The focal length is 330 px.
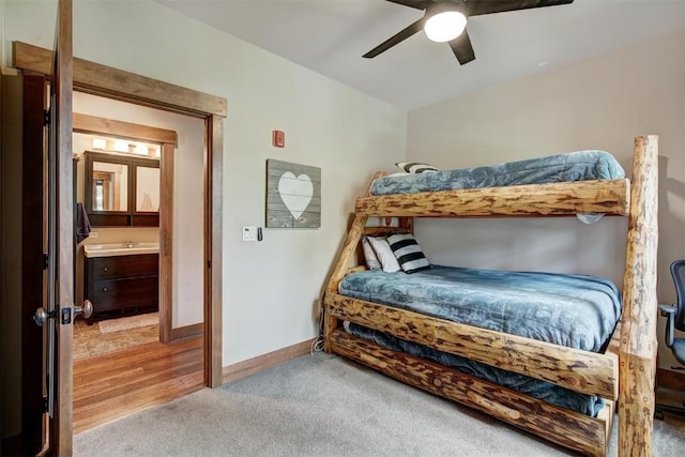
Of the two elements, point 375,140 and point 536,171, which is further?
point 375,140

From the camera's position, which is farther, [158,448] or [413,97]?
[413,97]

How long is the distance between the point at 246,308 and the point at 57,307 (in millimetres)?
1550

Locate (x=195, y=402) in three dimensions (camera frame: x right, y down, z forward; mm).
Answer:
(-998, 1183, 2234)

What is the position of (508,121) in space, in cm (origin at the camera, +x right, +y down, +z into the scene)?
(164, -105, 324)

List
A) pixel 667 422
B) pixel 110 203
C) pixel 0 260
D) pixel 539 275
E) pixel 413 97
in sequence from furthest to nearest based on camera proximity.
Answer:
pixel 110 203 → pixel 413 97 → pixel 539 275 → pixel 667 422 → pixel 0 260

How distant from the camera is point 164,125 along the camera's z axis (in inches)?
132

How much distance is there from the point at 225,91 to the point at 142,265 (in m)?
2.90

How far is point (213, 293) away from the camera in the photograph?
95.7 inches

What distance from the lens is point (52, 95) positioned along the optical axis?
1.42 metres

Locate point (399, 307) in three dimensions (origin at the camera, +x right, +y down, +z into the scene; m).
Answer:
(0.43, 0.60, 2.48)

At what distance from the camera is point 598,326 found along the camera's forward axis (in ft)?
5.79

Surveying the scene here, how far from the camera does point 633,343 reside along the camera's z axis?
1.55 m

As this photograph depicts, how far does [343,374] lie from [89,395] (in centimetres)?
182

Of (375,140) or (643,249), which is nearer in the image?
(643,249)

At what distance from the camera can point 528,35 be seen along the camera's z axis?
2.42 metres

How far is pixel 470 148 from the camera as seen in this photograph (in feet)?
11.6

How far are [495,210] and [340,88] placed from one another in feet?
6.50

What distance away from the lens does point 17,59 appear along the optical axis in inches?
65.7

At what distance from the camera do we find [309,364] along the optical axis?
285 centimetres

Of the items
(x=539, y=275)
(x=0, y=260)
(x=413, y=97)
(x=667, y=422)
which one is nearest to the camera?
(x=0, y=260)

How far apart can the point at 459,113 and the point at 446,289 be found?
220cm

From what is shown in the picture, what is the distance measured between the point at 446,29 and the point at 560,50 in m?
1.45
